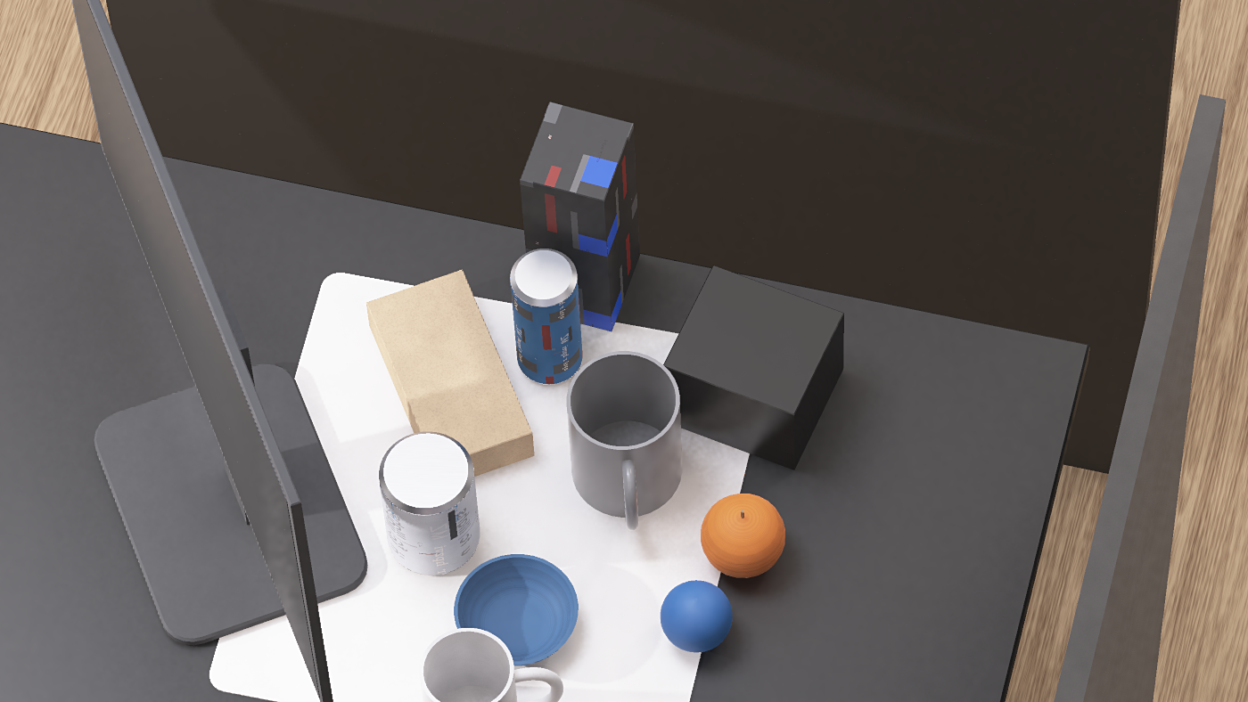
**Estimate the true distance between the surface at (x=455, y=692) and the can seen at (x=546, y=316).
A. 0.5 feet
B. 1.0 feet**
B. 1.0 feet

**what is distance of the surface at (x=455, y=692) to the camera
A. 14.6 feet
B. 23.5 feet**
A. 14.6 feet

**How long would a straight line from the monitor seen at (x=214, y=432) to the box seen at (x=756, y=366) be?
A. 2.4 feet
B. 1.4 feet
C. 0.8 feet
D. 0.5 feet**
B. 1.4 feet

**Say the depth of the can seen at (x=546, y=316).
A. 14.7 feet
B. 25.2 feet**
A. 14.7 feet

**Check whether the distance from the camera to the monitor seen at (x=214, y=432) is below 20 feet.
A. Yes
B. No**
A. Yes

